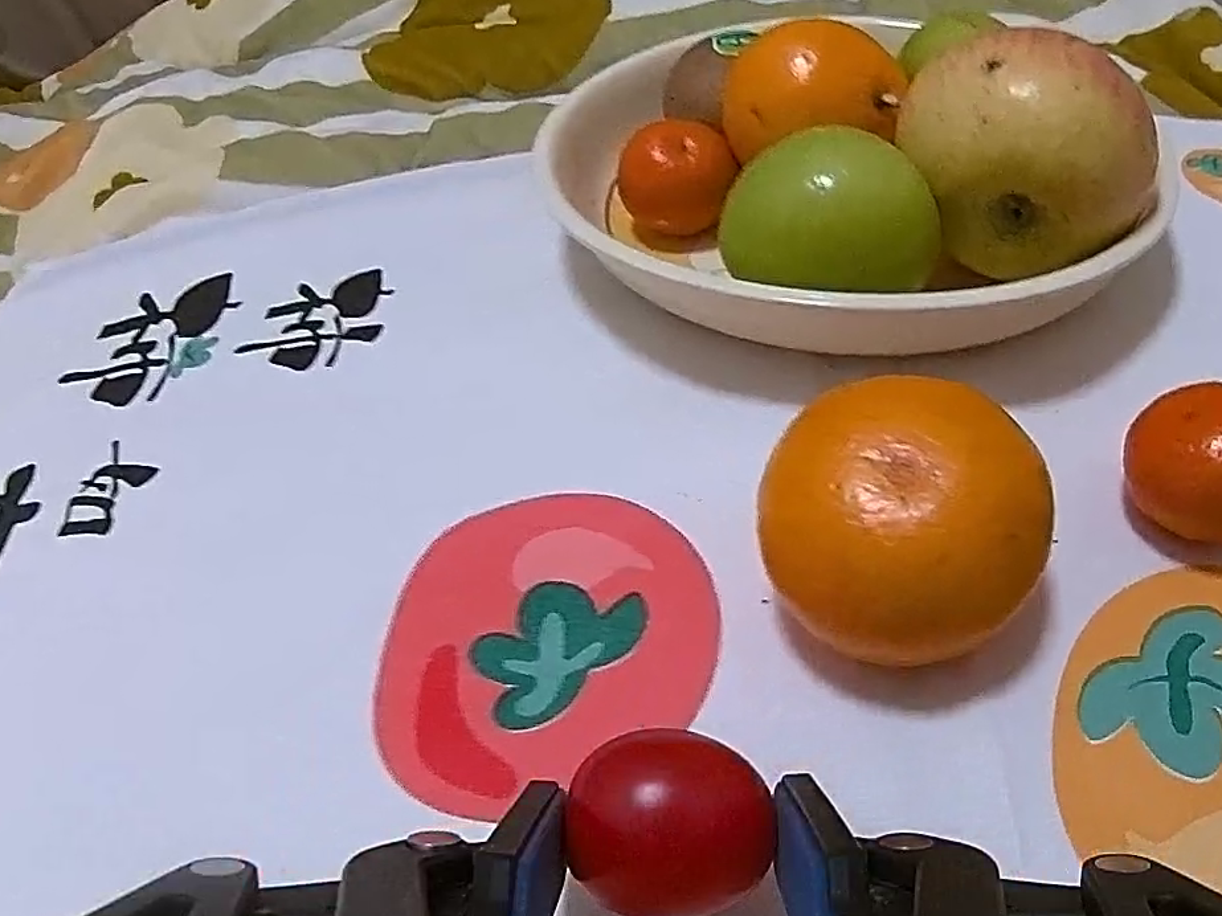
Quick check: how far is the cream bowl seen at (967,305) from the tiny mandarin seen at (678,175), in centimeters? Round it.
Approx. 10 cm
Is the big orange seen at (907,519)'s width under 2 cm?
Nope
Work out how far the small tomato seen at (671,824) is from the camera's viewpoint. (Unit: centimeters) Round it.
Approx. 14 cm
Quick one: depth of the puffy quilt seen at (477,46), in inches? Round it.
Approx. 32 in
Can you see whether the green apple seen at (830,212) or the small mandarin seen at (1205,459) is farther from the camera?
The green apple
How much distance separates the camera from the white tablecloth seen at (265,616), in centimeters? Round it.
Approx. 22 cm
